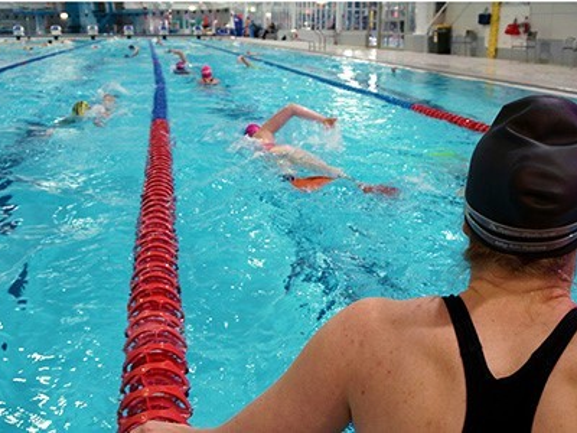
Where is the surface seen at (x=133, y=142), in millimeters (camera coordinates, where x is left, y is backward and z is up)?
(1643, -6736, 792)

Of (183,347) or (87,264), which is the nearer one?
(183,347)

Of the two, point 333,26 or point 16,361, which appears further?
point 333,26

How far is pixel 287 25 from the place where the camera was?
131 ft

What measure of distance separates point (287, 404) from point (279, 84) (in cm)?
1228

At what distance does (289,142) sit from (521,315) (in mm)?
6063

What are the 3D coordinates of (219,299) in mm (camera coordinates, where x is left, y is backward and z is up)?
(345, -3178, -422)

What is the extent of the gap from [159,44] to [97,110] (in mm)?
20462

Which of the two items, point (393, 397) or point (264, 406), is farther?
point (264, 406)

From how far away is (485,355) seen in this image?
910 mm

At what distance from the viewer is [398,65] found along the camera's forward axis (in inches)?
636

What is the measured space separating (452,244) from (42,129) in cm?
561

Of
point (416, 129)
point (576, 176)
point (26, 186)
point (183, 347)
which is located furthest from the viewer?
point (416, 129)

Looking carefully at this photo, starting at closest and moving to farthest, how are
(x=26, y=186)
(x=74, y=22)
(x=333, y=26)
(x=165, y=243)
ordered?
(x=165, y=243) → (x=26, y=186) → (x=333, y=26) → (x=74, y=22)

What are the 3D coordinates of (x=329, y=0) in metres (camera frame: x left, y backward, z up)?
(-2.05, -30.45, 10.66)

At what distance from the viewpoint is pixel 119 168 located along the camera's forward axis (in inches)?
222

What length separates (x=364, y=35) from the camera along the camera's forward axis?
28.6 m

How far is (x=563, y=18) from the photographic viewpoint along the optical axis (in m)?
16.5

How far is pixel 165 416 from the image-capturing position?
1.77 meters

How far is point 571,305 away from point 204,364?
6.23 ft

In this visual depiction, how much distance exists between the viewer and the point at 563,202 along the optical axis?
2.95 feet

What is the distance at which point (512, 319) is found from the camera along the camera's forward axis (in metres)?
0.94

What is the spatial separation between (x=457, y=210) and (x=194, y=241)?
1900 millimetres
